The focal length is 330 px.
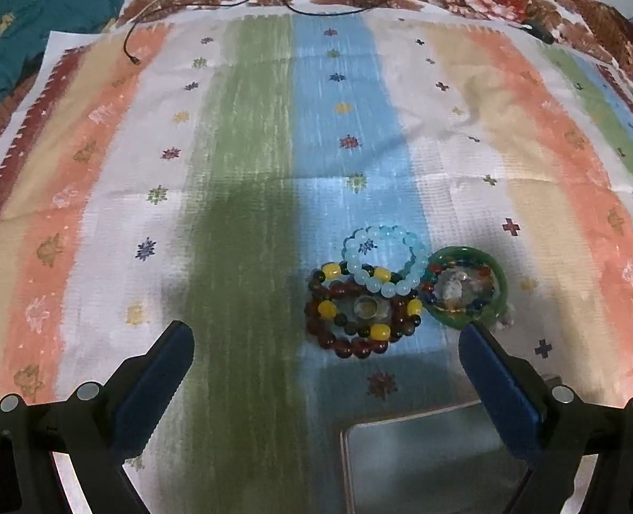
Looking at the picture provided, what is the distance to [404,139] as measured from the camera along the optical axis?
32.0 cm

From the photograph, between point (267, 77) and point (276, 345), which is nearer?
point (276, 345)

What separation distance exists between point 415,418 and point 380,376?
0.136ft

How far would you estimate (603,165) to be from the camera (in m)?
0.323

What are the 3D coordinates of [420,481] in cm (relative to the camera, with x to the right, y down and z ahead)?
(7.1, 16.1, 18.5)

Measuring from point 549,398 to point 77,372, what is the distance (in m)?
0.307

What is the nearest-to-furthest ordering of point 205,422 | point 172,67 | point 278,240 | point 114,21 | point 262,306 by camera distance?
point 205,422
point 262,306
point 278,240
point 172,67
point 114,21

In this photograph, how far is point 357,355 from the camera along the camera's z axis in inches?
9.08

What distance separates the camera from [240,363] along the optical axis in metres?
0.225

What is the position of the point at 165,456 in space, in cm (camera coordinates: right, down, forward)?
(-10.9, 14.6, 18.9)

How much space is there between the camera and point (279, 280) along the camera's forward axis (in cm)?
25.6

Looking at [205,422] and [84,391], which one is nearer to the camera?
[84,391]

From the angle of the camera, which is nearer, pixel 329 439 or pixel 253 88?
pixel 329 439

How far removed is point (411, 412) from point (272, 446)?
101 millimetres

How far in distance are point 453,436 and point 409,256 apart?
150 millimetres

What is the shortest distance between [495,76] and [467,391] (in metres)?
0.444

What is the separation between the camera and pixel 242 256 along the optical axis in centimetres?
26.3

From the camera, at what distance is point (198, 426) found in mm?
202

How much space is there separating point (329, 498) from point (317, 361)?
10.4 centimetres

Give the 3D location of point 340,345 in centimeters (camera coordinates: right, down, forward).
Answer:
(1.7, 6.4, 23.3)

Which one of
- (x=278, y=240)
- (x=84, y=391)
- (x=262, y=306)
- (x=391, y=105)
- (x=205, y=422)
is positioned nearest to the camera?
(x=84, y=391)

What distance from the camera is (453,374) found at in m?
0.226

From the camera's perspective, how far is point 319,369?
0.228 metres
